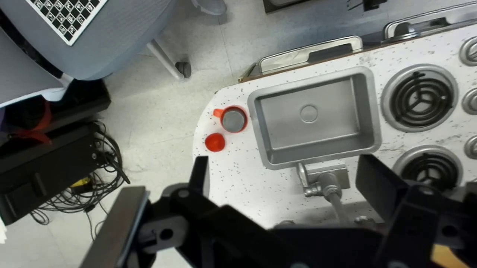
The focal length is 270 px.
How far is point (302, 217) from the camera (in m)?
0.65
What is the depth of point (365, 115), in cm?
54.4
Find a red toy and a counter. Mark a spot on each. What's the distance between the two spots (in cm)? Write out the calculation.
Red toy: pixel (215, 142), depth ≈ 59.3 cm
Counter: pixel (239, 186), depth ≈ 65.0 cm
Gap in the image plane ≈ 11.7 cm
Depth gap = 65.0 - 59.3 = 5.7 cm
Total distance = √(gap in the image plane² + depth gap²) = √(11.7² + 5.7²) = 13.0 cm
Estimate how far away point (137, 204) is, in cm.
10.3
